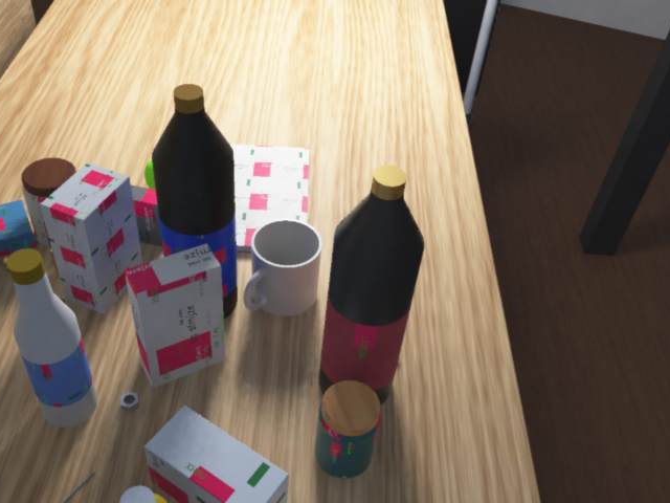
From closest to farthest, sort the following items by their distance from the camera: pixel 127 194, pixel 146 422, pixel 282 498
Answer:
pixel 282 498
pixel 146 422
pixel 127 194

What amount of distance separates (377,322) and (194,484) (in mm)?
234

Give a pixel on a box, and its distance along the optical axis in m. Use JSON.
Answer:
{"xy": [93, 235], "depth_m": 0.806}

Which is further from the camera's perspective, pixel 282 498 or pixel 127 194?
pixel 127 194

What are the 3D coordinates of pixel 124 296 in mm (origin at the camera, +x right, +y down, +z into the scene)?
(-274, 58, 913)

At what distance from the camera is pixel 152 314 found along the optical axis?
0.735 metres

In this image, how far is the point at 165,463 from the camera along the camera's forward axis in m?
0.678

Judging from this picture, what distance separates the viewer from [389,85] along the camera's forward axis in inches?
52.54

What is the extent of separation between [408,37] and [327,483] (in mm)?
1013

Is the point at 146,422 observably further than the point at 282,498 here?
Yes

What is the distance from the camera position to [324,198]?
108.5 cm

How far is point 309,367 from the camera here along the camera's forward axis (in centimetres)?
85.7

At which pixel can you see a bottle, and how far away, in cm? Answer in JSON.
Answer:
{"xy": [50, 344], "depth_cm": 67.7}

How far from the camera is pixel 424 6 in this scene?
1583 millimetres

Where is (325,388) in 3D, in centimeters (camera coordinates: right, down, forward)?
(-1.2, 15.8, 81.9)

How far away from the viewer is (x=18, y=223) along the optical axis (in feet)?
3.120

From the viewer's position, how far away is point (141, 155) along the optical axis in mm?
1126

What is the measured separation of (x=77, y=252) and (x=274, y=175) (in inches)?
14.29

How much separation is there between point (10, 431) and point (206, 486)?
25.6 cm
